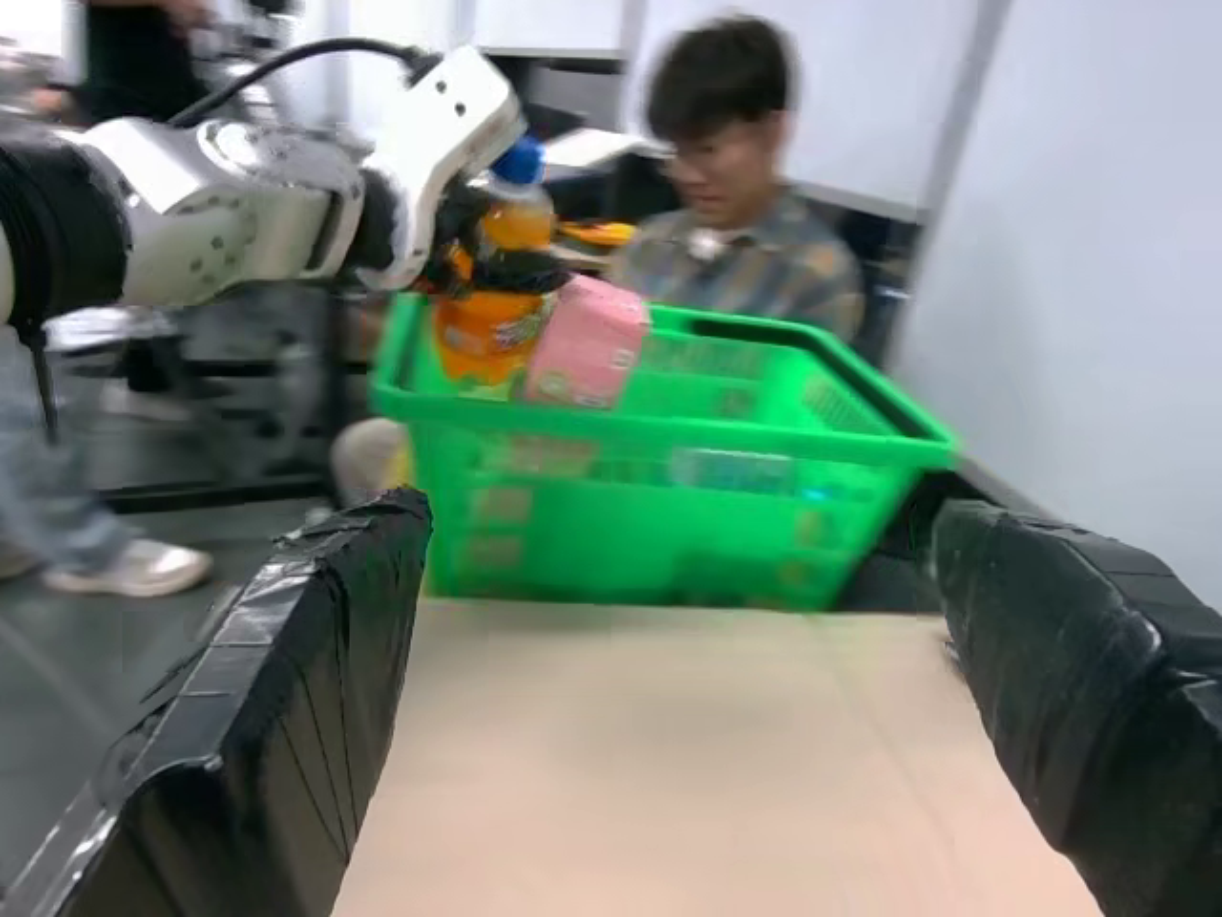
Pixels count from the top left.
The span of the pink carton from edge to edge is 6.2 centimeters.
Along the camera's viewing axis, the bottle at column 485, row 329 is 48.0 centimeters out.
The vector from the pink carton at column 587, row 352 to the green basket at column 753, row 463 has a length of 15.2 centimeters.
